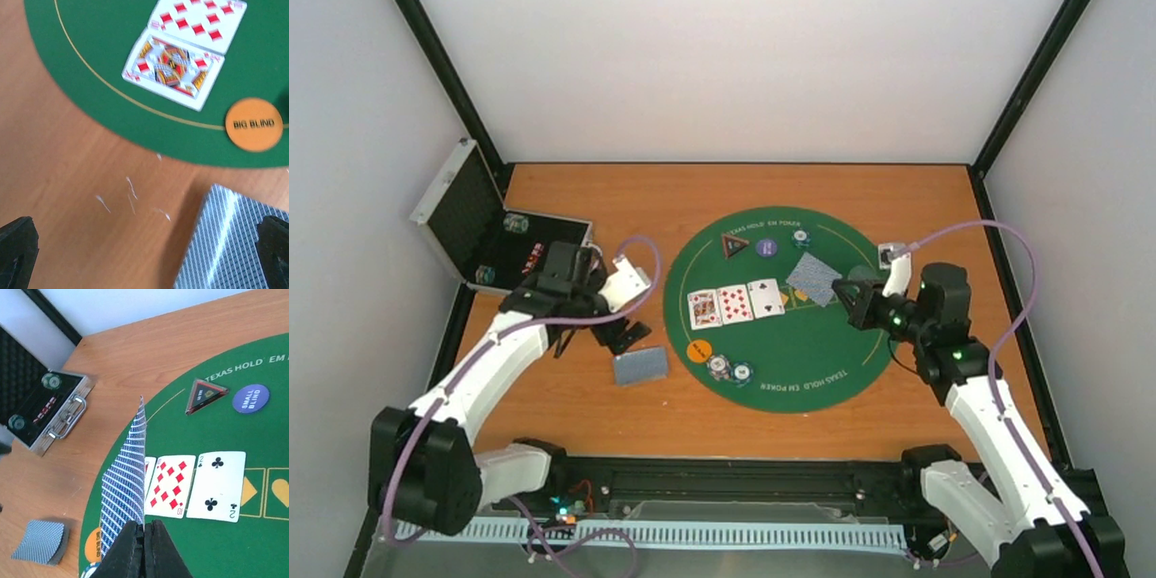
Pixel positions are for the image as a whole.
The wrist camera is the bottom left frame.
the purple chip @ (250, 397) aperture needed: 0.05 m
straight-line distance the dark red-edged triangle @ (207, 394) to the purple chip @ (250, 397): 0.07 m
